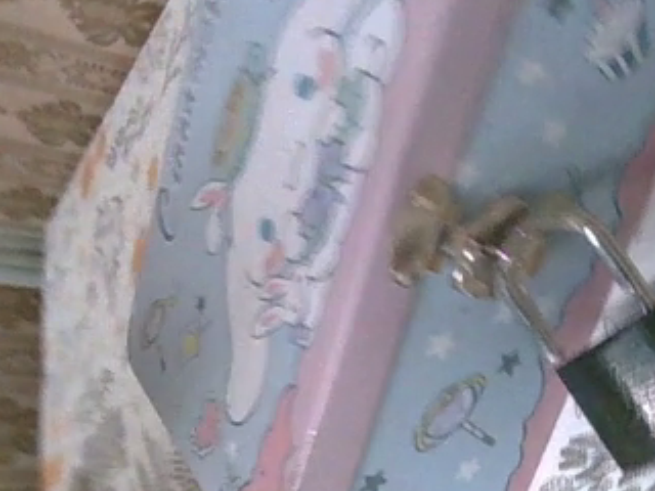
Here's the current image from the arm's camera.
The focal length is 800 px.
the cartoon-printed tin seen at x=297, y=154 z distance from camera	18.8cm
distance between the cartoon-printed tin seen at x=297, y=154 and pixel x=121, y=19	43.0cm
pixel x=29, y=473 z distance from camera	76.6cm
